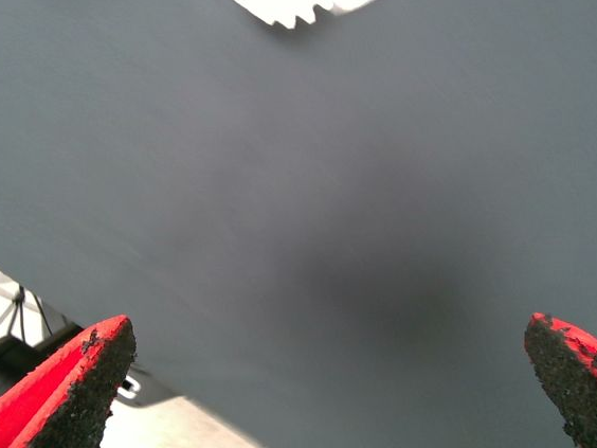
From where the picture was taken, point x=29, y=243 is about 27 centimetres away.
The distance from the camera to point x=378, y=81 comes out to 23 centimetres.
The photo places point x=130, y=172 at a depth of 26 centimetres.
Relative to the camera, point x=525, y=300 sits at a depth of 26 centimetres.
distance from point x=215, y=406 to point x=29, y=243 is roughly 17 centimetres
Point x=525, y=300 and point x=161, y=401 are 100 centimetres apart.
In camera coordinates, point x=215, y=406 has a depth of 30 centimetres.
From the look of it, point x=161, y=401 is 102 centimetres from the camera.
